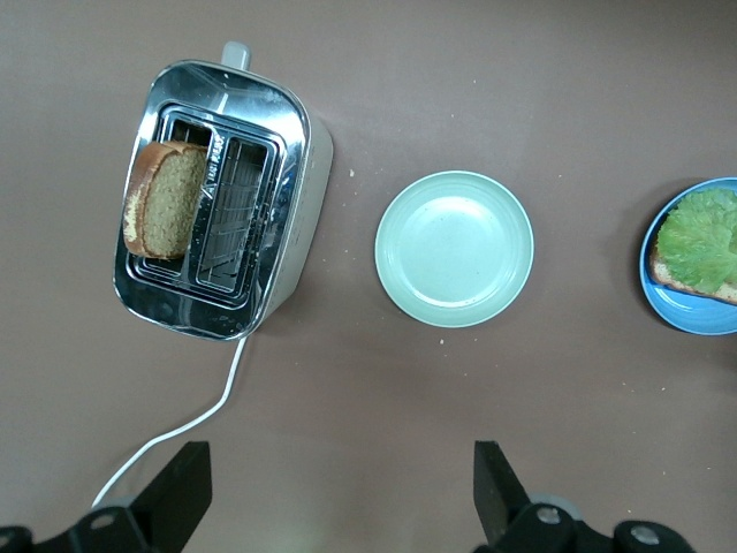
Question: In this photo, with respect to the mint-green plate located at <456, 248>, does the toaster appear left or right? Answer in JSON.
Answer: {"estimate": "left"}

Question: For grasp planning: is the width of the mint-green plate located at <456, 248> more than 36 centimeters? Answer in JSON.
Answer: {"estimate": false}

